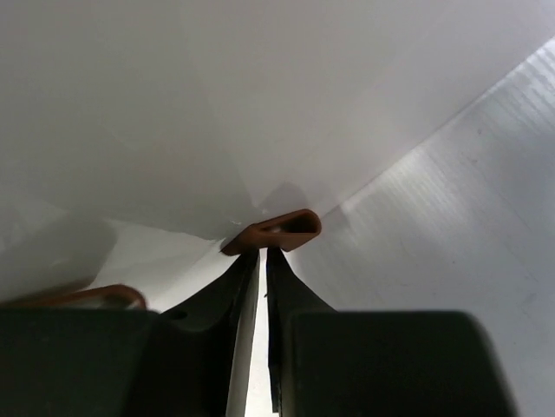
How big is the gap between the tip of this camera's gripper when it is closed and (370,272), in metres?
0.05

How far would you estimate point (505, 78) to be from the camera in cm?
10.9

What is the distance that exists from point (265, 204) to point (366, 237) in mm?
59

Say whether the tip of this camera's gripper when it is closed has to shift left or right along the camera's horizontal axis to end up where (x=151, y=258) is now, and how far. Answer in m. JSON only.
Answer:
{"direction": "left", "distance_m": 0.032}

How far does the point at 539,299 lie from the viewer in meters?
0.11

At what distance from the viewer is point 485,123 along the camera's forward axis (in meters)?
0.11

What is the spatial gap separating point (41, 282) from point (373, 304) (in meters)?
0.13

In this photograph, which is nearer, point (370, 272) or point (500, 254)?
point (500, 254)

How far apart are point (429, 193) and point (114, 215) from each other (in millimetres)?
109

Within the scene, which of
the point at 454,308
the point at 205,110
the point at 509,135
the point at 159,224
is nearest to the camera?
the point at 205,110

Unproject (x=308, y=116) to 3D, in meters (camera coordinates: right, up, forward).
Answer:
(0.007, 0.023, 0.081)

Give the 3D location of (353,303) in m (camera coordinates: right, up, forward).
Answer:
(0.036, -0.042, 0.160)

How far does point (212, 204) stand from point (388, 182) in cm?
7.8

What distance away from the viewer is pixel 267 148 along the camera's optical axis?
8.4 centimetres

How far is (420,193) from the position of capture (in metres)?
0.13

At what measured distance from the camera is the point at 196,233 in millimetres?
105

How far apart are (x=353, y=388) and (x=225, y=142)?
56mm

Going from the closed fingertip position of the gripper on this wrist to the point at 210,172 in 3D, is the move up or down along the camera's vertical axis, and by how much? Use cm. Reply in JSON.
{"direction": "up", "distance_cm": 2.6}

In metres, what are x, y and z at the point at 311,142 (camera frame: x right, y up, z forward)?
(0.009, 0.019, 0.093)

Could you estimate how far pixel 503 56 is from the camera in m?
0.10

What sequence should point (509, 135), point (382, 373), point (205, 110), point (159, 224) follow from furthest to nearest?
point (509, 135) > point (159, 224) > point (205, 110) > point (382, 373)

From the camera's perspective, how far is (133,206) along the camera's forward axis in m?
0.08

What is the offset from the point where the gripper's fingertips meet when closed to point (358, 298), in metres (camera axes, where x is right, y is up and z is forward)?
(0.044, -0.023, 0.008)

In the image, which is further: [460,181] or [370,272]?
[370,272]

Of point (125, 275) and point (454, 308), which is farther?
point (454, 308)

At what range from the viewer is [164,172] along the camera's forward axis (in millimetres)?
71

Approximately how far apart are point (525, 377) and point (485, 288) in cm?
3.5
